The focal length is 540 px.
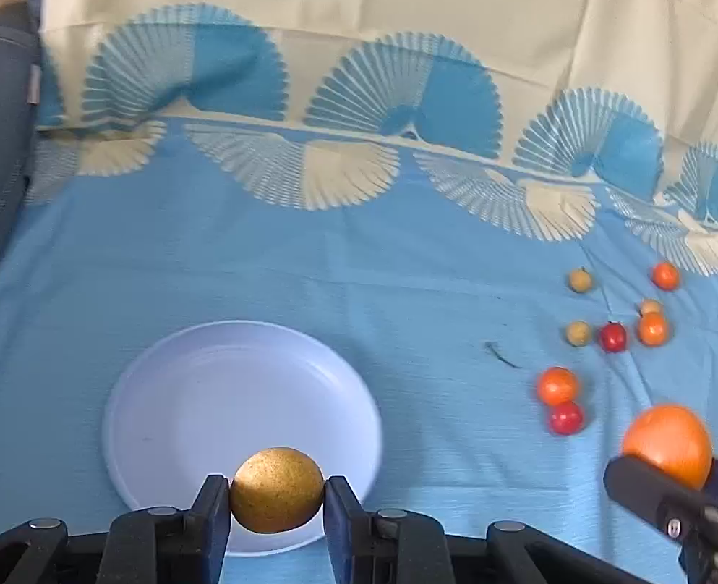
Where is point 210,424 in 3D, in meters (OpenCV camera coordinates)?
(-0.107, 0.095, 0.371)

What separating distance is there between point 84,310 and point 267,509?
36.5 centimetres

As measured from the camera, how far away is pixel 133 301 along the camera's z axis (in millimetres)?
439

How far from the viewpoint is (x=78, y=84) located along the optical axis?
54.1cm

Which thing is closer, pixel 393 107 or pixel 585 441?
pixel 585 441

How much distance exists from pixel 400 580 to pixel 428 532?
0.018 m

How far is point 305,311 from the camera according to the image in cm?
47.6

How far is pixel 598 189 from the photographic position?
726 mm

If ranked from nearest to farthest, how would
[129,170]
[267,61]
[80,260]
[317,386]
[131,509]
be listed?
[131,509]
[317,386]
[80,260]
[129,170]
[267,61]

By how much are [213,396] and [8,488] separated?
169mm

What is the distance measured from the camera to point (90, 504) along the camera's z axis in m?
0.307

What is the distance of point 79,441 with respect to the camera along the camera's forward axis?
337 millimetres

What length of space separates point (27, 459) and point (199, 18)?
50.3cm

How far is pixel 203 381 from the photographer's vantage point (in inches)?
15.46

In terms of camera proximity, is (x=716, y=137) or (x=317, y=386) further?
(x=716, y=137)

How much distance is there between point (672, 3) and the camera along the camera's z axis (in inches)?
24.20

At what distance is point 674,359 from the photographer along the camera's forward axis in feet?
1.757

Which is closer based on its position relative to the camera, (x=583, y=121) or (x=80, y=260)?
(x=80, y=260)

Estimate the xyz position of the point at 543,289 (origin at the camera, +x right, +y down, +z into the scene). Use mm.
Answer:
(201, -7, 563)

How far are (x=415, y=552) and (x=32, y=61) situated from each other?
67.0 centimetres

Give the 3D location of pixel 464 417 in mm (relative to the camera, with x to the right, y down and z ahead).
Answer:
(88, 100, 426)

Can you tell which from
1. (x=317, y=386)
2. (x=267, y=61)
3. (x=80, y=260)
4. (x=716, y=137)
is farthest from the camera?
(x=716, y=137)

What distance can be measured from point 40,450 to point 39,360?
3.30 inches
